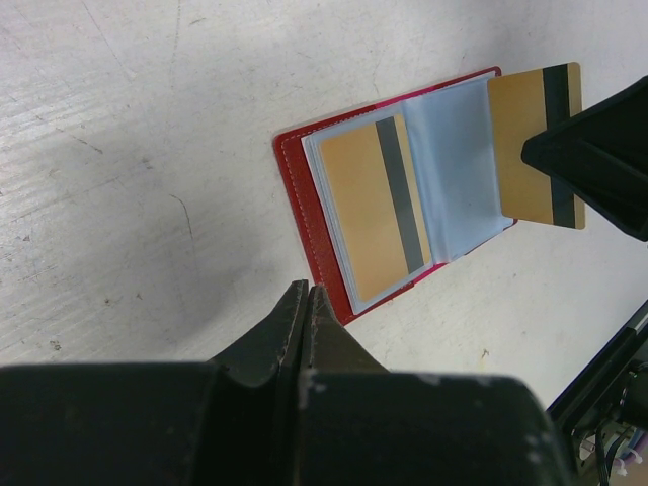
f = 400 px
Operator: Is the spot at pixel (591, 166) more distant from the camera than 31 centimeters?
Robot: no
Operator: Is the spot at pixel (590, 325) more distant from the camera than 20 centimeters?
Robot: yes
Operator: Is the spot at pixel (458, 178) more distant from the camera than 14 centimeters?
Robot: yes
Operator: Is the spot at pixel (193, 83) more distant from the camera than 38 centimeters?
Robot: no
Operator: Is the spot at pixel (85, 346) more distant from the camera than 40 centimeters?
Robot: no
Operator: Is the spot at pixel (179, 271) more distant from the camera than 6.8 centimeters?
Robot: yes
